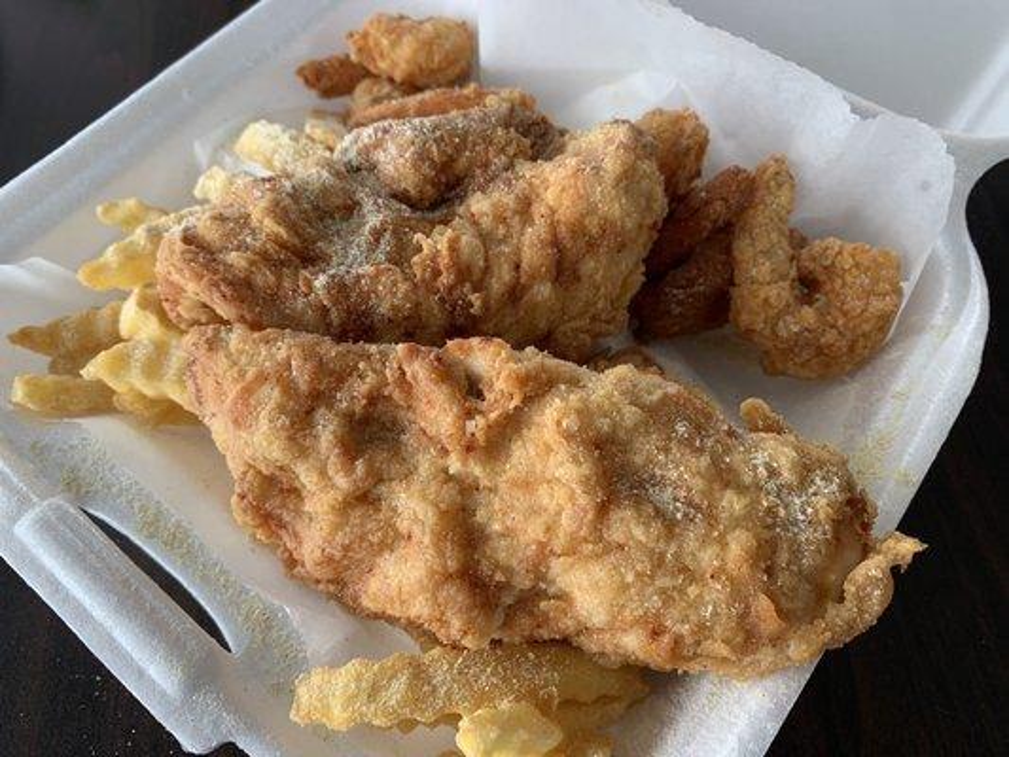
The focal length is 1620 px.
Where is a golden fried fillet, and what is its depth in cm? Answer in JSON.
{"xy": [542, 502], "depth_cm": 34.3}
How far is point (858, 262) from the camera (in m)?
0.435
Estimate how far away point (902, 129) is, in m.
0.440
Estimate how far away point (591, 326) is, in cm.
41.3
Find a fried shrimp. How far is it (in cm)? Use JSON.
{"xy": [807, 288], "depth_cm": 44.7}
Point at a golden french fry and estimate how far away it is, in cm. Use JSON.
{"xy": [455, 686], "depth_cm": 34.6}
